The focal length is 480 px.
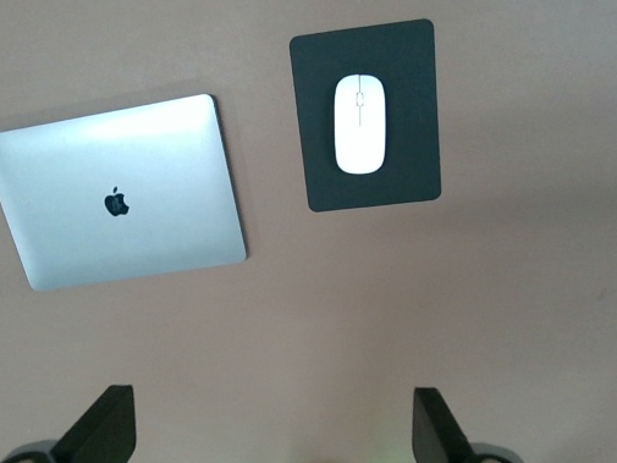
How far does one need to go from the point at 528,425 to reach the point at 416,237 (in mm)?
331

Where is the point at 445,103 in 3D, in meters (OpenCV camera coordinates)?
(0.160, -0.150, 0.555)

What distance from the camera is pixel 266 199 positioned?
59.7 cm

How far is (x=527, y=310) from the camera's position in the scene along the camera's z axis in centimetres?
62.4

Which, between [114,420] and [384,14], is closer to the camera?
[114,420]

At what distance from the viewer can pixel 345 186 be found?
588mm

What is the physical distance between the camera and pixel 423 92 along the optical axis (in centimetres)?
55.2

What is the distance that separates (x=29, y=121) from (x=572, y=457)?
873 mm

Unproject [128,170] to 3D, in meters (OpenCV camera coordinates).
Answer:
(-0.223, -0.076, 0.585)

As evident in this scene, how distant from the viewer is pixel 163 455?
2.358 feet

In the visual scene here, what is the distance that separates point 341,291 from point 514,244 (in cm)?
22.8

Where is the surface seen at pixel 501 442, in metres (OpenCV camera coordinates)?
(0.280, 0.307, 0.685)

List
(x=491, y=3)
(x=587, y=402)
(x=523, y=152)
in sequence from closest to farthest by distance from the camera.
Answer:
(x=491, y=3)
(x=523, y=152)
(x=587, y=402)

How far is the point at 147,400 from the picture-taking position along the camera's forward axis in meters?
0.691

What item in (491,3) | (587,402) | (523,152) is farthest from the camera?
(587,402)

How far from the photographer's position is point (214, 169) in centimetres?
57.8

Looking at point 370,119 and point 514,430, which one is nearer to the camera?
point 370,119

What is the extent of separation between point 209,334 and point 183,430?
0.171 m

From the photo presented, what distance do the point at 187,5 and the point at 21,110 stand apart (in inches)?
9.71

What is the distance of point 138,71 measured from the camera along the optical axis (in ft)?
1.836

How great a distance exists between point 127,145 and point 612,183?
59.1 centimetres

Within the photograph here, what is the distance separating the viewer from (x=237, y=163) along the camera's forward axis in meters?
0.586

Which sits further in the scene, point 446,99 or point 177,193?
point 177,193
